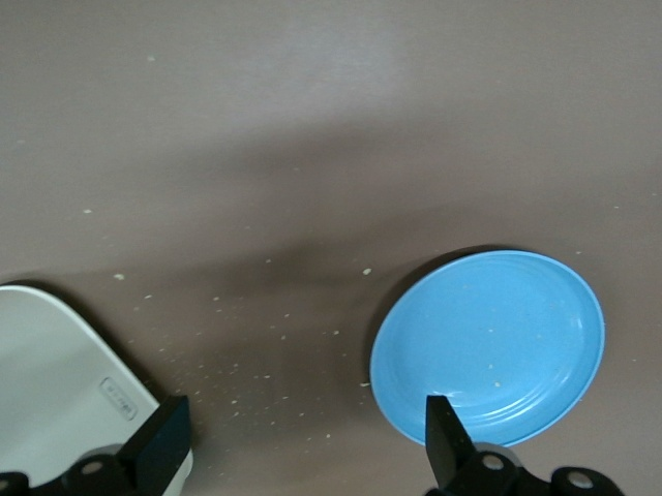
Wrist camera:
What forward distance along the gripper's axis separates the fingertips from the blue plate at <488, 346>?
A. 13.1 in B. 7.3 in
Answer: B
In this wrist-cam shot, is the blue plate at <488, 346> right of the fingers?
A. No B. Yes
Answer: B
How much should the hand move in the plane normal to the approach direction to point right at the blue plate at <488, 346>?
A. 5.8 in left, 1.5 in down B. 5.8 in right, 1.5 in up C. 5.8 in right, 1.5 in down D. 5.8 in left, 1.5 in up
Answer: C
